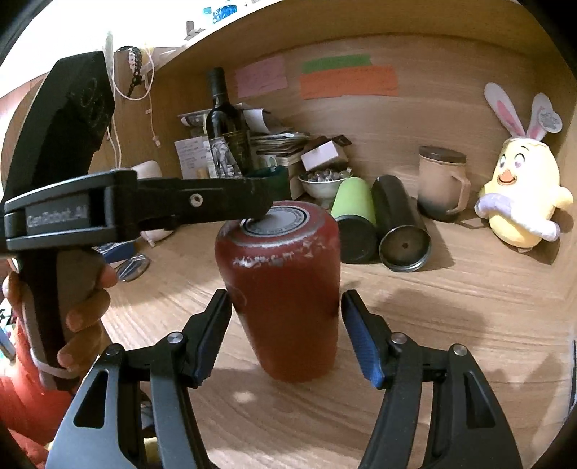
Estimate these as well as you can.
Operator: Where in the image do you see a worn red cup, and how far from the camera (in centimeters)?
Robot: [285, 289], 8.5 cm
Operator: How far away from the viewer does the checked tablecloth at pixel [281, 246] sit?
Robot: not in frame
Operator: Distance of the point at [291, 409] relative to the point at [454, 131]?
Robot: approx. 47.6 cm
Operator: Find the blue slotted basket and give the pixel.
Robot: no blue slotted basket in this image
